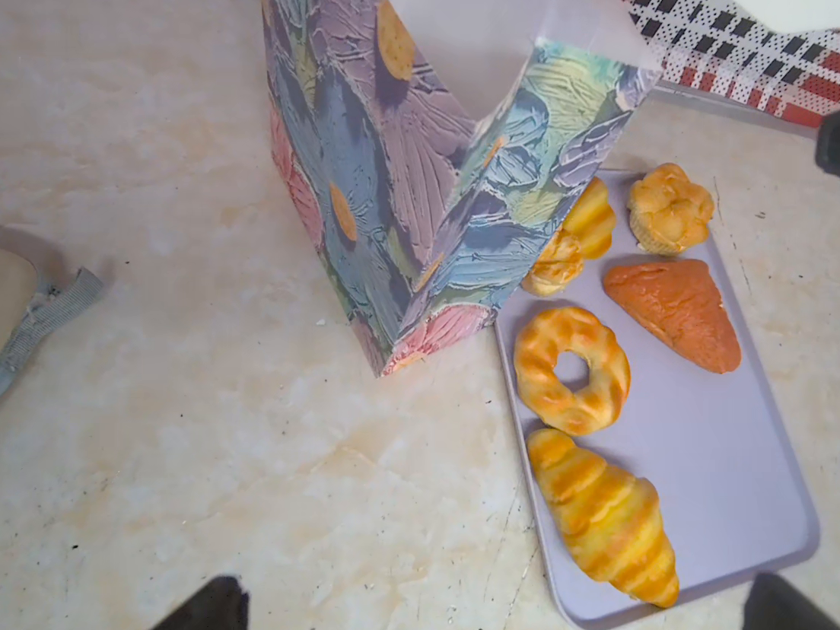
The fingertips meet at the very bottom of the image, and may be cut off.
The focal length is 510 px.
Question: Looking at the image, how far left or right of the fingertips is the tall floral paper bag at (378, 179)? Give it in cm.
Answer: 5.3 cm to the left

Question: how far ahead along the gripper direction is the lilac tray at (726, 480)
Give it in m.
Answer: about 0.284 m

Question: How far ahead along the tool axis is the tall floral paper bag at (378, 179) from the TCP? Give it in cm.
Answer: about 18.6 cm

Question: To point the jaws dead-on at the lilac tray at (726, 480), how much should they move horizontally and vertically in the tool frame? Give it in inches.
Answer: 8.3 in to the right, 9.5 in down

